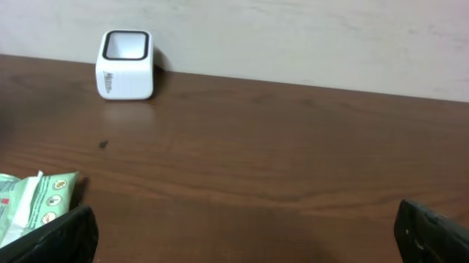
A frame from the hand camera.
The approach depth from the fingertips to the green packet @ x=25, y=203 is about 13.7 cm.
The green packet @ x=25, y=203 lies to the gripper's left.
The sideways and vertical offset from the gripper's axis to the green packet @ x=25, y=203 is 19.5 cm left and 10.6 cm down.
